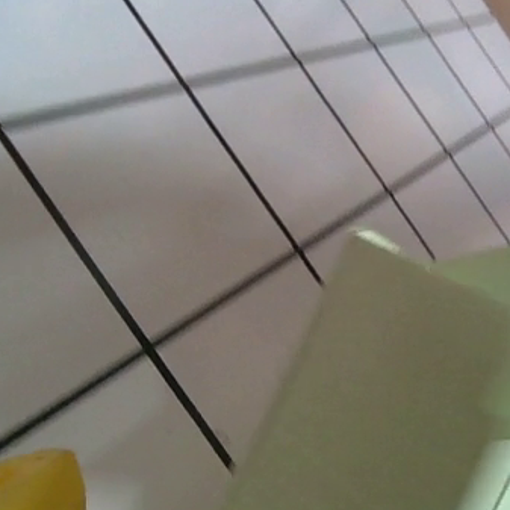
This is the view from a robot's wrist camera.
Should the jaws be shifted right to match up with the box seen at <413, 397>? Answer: yes
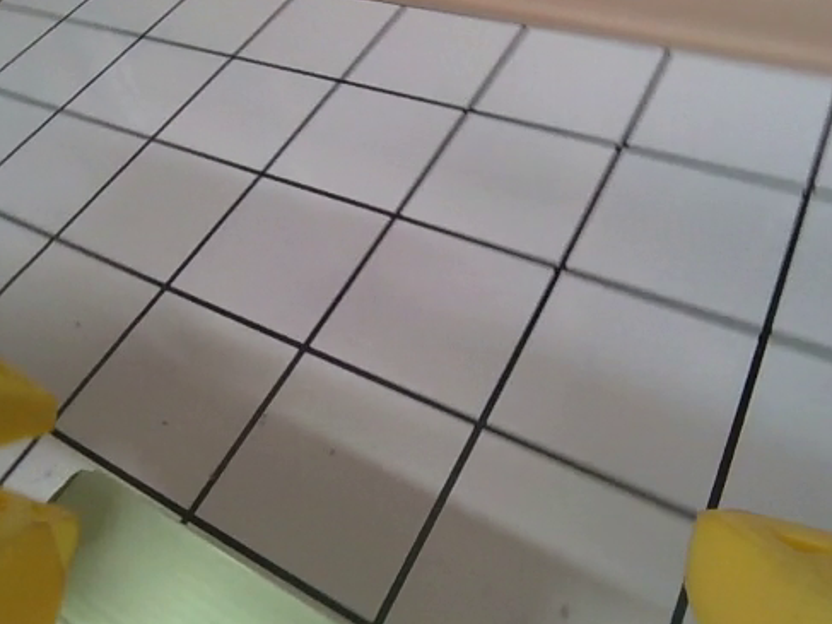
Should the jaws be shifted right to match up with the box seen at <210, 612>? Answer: no
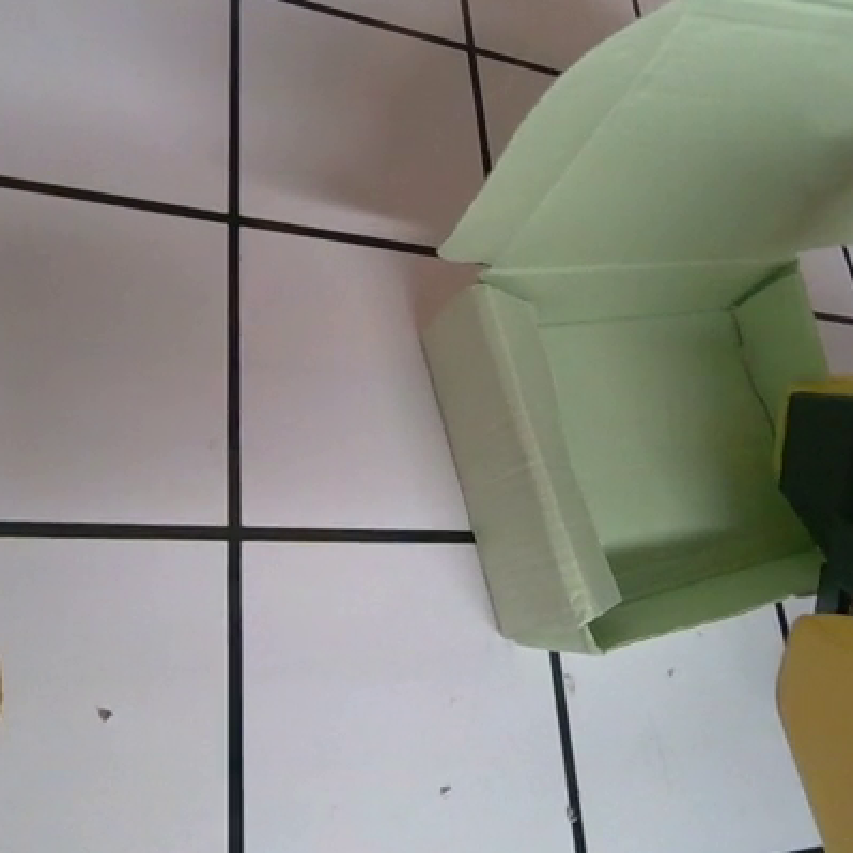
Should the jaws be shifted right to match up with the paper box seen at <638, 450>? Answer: yes
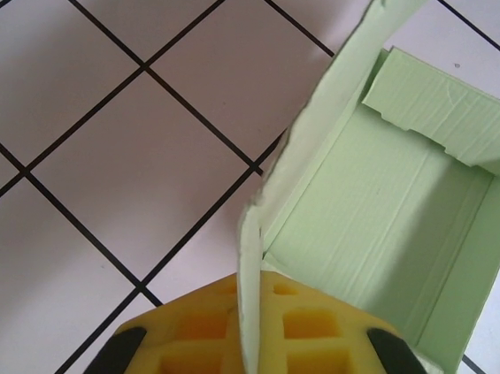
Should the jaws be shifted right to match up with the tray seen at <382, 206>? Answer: yes
